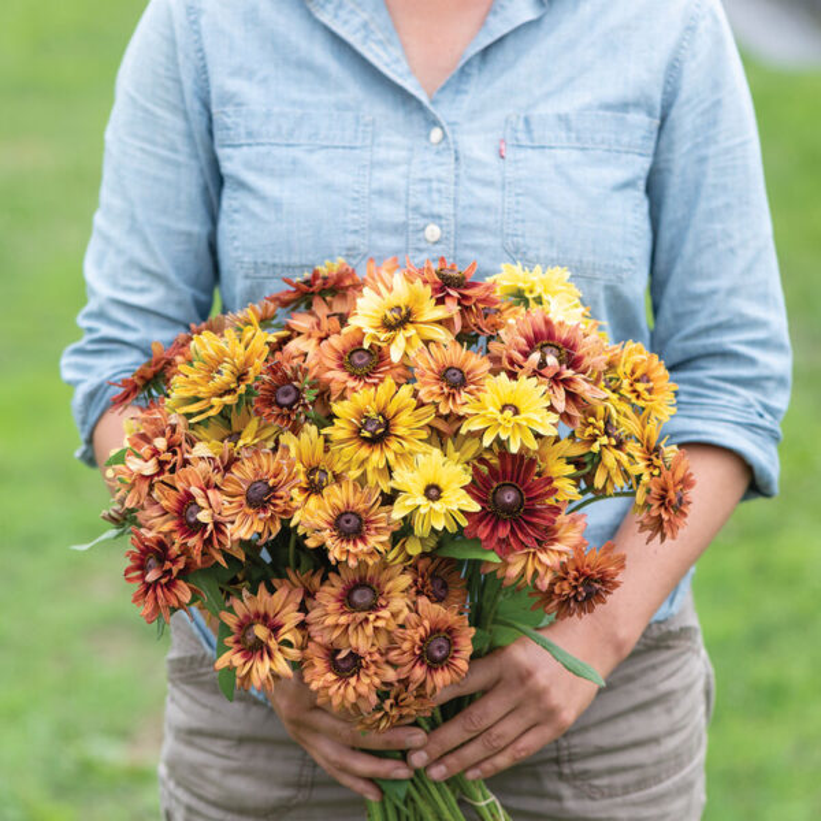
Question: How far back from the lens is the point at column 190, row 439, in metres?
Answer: ~1.215 m.

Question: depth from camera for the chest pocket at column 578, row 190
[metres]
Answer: ~1.445 m.

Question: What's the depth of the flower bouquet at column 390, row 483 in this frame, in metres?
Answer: ~1.166 m.

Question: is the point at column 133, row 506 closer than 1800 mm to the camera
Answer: Yes.

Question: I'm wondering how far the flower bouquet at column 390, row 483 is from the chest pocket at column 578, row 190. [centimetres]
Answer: ~38.8 cm.

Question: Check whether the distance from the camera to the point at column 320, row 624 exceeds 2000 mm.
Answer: No.

